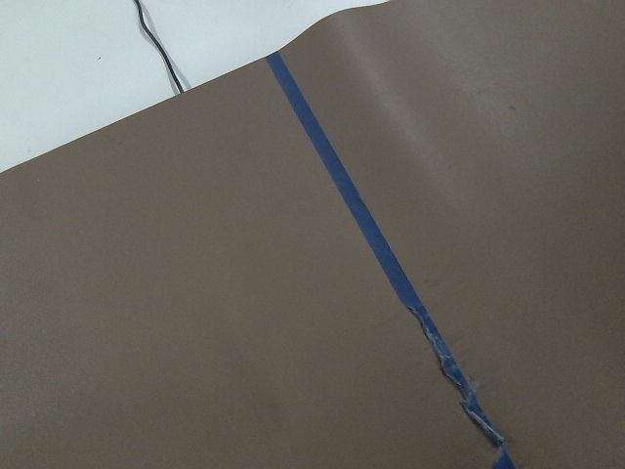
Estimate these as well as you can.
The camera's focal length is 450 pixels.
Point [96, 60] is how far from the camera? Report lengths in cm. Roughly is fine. About 47 centimetres
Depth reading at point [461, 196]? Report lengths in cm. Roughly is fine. About 28 centimetres
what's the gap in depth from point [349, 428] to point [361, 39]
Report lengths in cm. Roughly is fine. About 8 centimetres
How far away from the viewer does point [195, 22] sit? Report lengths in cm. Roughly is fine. About 48 centimetres
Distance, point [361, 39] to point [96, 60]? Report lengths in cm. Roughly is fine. About 30 centimetres
